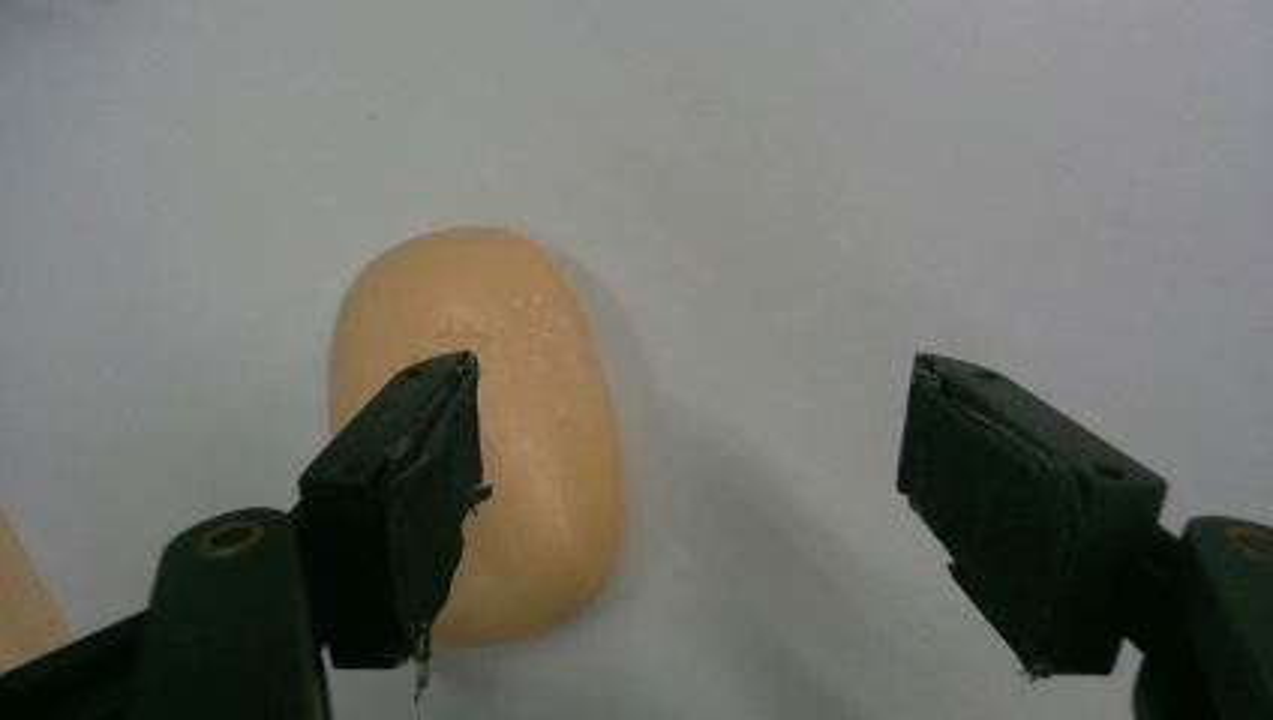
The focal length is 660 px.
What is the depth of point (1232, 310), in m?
0.161
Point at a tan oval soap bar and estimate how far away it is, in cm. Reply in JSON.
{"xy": [466, 292], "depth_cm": 14.2}
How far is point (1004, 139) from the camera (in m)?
0.182
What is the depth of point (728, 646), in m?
0.138
